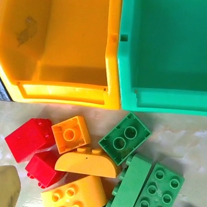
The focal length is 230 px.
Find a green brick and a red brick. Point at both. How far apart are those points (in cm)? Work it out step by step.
Green brick: at (124, 138), depth ≈ 23.9 cm
Red brick: at (29, 138), depth ≈ 24.1 cm
Difference across the image ≈ 10.1 cm
Depth difference = 24.1 - 23.9 = 0.2 cm
Total distance = √(difference across the image² + depth difference²) = √(10.1² + 0.2²) = 10.1 cm
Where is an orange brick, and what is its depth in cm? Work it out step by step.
Position in the image: (71, 134)
Opposite edges: (55, 140), (87, 128)
Size in the image = √((87 - 55)² + (140 - 128)²) = 34 px
Real size ≈ 3.5 cm
Depth = focal length · real size / size in the image = 230 · 3.5 / 34 = 23.7 cm
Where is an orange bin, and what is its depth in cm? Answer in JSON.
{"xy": [55, 87], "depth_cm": 23.1}
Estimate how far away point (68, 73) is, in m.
0.277
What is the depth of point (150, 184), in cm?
22.2
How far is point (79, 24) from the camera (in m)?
0.286
